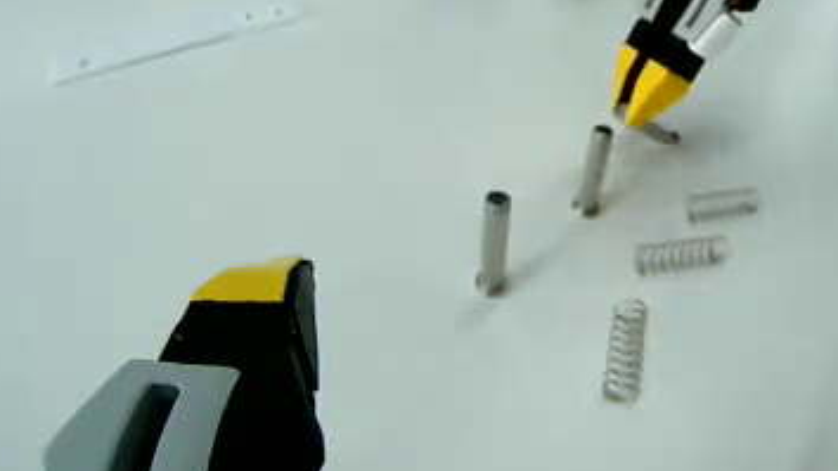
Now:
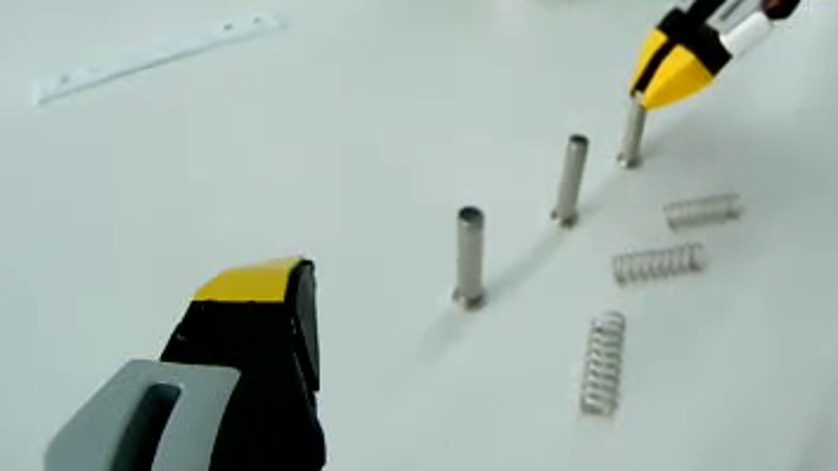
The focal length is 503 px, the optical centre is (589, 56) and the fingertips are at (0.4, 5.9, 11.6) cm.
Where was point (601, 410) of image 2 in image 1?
[623, 397]
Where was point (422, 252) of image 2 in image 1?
[442, 241]
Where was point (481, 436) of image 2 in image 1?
[503, 423]
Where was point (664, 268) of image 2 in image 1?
[684, 259]
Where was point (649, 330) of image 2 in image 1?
[670, 320]
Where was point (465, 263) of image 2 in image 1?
[490, 248]
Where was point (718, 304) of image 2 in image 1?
[736, 295]
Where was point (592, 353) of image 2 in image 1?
[615, 341]
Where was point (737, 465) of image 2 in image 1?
[755, 455]
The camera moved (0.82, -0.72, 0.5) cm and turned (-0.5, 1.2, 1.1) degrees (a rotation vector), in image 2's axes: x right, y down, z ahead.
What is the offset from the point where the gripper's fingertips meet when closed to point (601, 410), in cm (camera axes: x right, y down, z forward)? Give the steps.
In image 1: (623, 397)
Lens distortion: too large to triangulate
Estimated depth: about 18.0 cm
Right of the camera: about 0.5 cm
Down from the camera: about 15.5 cm
Offset = (right, down, depth) - fingertips = (0.5, 15.5, 18.0) - (0.4, 5.9, 11.6) = (0.1, 9.6, 6.4) cm
Would closing now pinch that exact spot? no
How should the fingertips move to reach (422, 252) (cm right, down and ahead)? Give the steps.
In image 1: (442, 241)
Lens distortion: too large to triangulate
Estimated depth: about 24.9 cm
Right of the camera: about -9.1 cm
Down from the camera: about 10.7 cm
Offset = (right, down, depth) - fingertips = (-9.1, 10.7, 24.9) - (0.4, 5.9, 11.6) = (-9.5, 4.8, 13.3) cm
Would closing now pinch that exact spot? no
